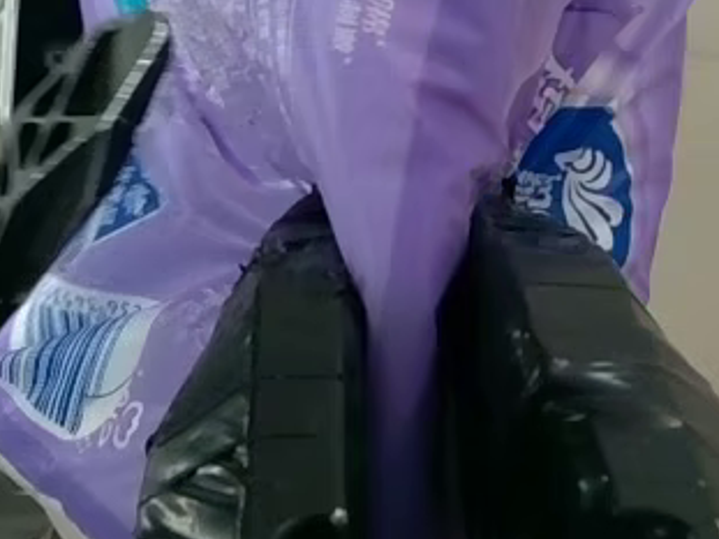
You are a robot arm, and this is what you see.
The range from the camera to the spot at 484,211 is 7.8 cm.
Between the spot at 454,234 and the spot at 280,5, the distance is 3.5 cm.
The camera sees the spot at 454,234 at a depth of 7.5 cm.
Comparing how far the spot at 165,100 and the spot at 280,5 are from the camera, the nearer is the spot at 280,5.
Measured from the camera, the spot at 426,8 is 7.8 cm away.
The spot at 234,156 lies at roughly 10.7 cm from the camera.
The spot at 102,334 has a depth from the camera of 11.0 cm.
